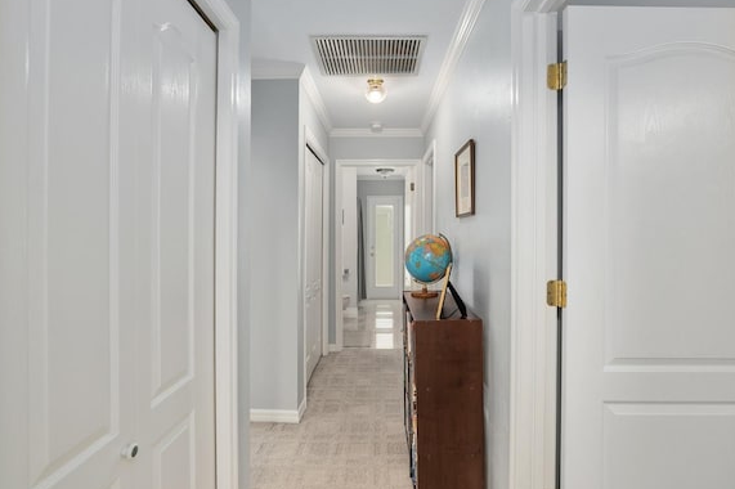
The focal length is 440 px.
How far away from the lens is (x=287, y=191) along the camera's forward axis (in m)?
3.15

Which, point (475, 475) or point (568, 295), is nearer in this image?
point (568, 295)

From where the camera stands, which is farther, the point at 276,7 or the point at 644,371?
the point at 276,7

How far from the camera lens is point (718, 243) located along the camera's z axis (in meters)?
1.33

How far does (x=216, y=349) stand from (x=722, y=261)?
1.66m

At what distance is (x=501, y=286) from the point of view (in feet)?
5.69

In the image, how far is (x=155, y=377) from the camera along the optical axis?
119cm

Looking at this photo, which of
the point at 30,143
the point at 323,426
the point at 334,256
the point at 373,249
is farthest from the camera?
the point at 373,249

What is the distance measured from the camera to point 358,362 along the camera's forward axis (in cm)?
462

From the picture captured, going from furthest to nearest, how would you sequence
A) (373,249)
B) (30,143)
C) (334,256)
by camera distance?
(373,249), (334,256), (30,143)

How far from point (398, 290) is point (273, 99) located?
20.3 ft

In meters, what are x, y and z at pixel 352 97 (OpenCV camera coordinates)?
(-0.13, -1.25, 3.71)

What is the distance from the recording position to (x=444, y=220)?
3425mm

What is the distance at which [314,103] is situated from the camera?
3.72 meters

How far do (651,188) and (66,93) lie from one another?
5.06ft

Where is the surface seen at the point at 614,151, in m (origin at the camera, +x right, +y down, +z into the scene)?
(0.77, -0.29, 1.36)

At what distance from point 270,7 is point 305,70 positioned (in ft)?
2.85

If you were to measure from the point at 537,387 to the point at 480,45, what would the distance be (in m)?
1.56

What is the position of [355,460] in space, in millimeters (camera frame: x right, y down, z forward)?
(-66, 1264, 2621)

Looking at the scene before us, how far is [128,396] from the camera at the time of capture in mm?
1065

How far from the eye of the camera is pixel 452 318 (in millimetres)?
1997

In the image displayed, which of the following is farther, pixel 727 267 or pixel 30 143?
pixel 727 267

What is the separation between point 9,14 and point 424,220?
424cm
